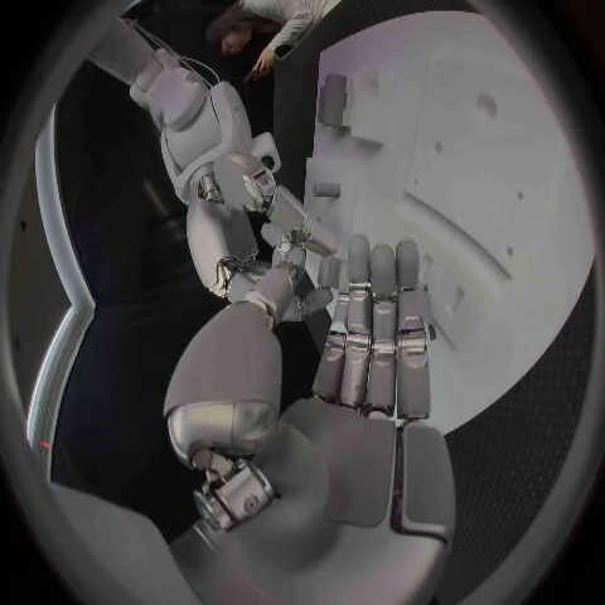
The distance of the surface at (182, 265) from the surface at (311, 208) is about 134.1 cm.
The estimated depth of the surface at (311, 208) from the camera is 29.4 cm.
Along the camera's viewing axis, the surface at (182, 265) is 116.5 cm out.
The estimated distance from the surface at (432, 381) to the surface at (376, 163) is 20.1 cm.
